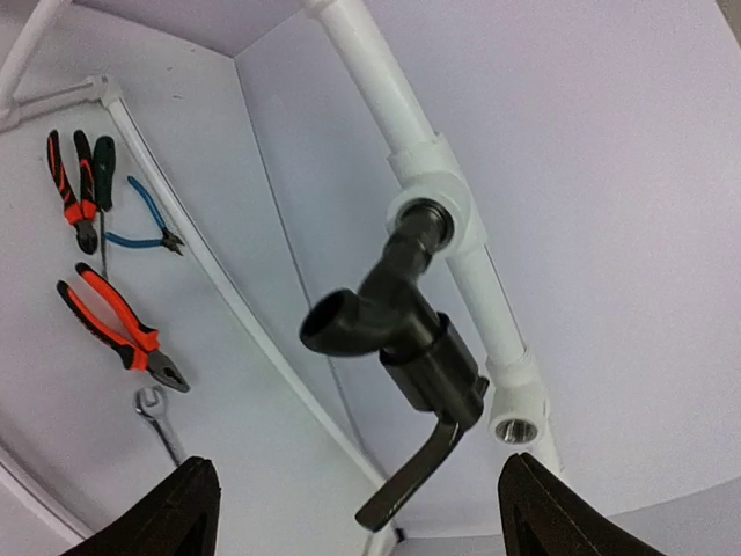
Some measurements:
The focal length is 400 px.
Query: What is the up/down distance the TCP must travel in the tool frame to align with the white pipe at (351, 28) (centimeters)? Format: JSON Use signs: + is down.
Result: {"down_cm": -12.4}
Query: I want to know how far the white pipe at (351, 28) is from the camera. Answer in centimeters. Format: JSON
Result: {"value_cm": 17.3}
Query: How far is the white pipe at (351, 28) displaced sideways from the gripper fingers (centimeters)? Format: JSON Use signs: + is right.
Result: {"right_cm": -0.3}
